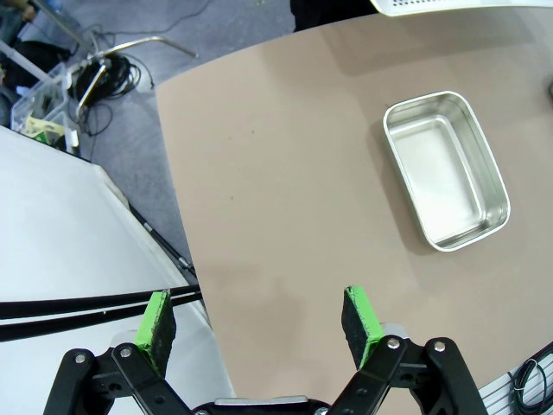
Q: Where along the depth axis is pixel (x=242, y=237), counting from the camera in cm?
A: about 39.9 cm
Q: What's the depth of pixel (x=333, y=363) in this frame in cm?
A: about 36.1 cm
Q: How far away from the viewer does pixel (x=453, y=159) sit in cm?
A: about 37.5 cm
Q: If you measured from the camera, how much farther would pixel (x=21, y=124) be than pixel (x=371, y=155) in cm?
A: about 101.0 cm
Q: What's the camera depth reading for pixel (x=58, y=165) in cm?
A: about 109.1 cm
